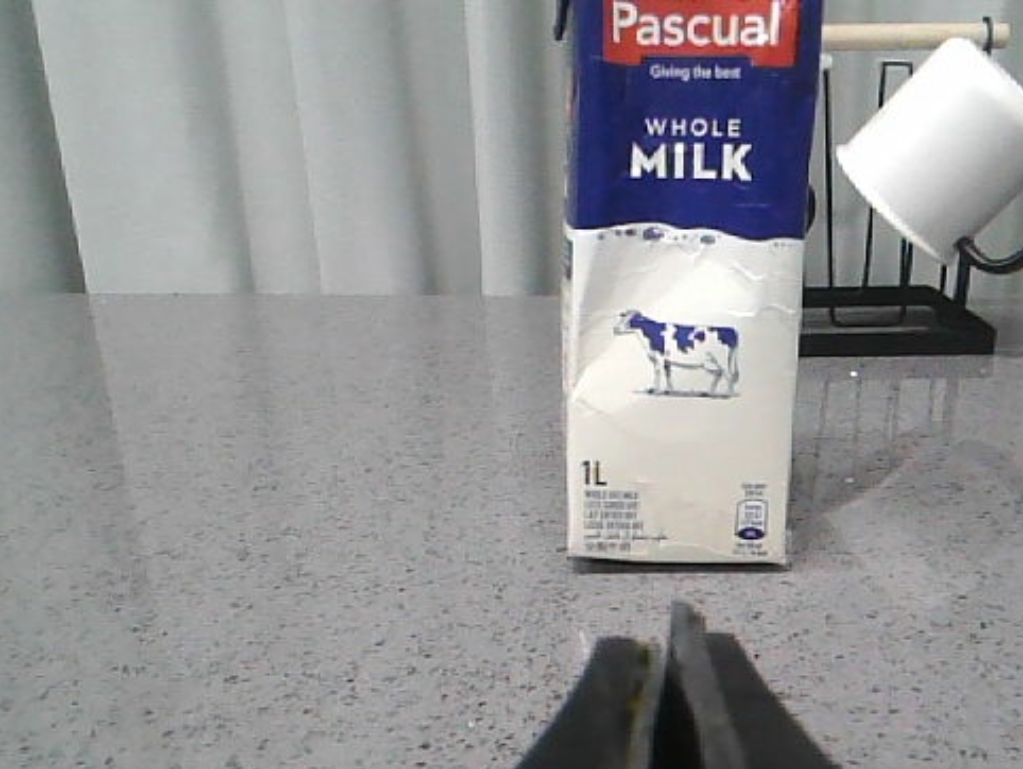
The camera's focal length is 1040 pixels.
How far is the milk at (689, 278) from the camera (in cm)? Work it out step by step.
Actual size ≈ 7.1 cm
Edge pixels: (565, 273), (800, 284)
Size in the image = √((800 - 565)² + (284 - 273)²) = 235 px
Distance = focal length × actual size / size in the image = 1040 × 7.1 / 235 = 31.4 cm
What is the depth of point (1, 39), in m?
0.716
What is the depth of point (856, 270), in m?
0.769
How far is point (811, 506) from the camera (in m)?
0.404
